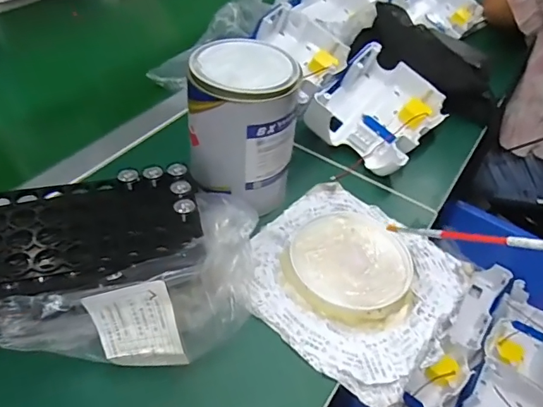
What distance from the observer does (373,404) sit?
36.3 cm

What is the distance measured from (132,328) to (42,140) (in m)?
0.938

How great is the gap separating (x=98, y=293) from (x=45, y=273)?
53 millimetres

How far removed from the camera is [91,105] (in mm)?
1165

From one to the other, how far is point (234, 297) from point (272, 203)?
0.476 ft

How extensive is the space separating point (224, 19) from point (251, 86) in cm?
33.9

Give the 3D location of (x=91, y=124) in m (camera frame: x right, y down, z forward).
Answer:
(-0.465, -0.203, 1.187)

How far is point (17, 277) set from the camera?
0.354 meters

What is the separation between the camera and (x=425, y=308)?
43.5 cm

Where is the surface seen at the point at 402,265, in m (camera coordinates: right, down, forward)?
(0.130, 0.061, 0.454)

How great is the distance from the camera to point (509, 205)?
98.6 centimetres

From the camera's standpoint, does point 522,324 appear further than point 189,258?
Yes

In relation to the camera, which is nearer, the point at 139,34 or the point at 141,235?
the point at 141,235

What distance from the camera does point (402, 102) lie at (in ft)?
2.188

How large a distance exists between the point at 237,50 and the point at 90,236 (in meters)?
0.222

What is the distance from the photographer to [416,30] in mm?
669

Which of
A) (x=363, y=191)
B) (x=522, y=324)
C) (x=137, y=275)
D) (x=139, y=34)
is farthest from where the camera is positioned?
(x=139, y=34)

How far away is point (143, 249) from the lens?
1.217 ft

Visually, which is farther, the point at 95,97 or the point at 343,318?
the point at 95,97

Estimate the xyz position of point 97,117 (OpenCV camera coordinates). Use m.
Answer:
(-0.448, -0.221, 1.187)

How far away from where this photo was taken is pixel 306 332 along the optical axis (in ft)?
1.326

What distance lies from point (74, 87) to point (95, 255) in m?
0.884

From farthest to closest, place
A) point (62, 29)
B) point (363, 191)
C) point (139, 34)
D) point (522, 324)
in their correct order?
point (139, 34), point (62, 29), point (522, 324), point (363, 191)
